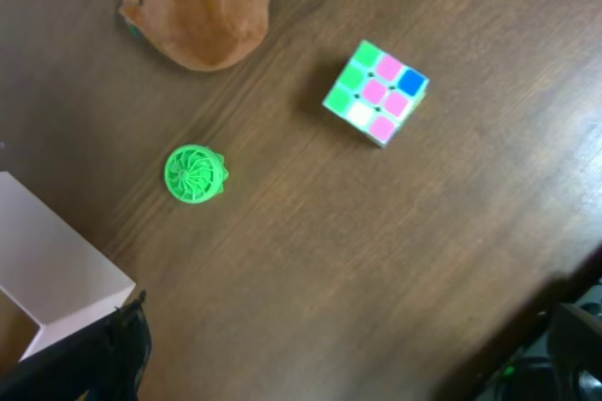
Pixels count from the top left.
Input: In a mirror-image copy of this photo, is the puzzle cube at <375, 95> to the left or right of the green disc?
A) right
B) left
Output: B)
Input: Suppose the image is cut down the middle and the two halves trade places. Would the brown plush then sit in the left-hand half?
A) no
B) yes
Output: A)
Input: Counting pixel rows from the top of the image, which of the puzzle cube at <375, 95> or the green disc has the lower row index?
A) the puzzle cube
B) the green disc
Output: A)
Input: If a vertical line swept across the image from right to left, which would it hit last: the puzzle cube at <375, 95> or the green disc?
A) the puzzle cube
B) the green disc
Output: B)
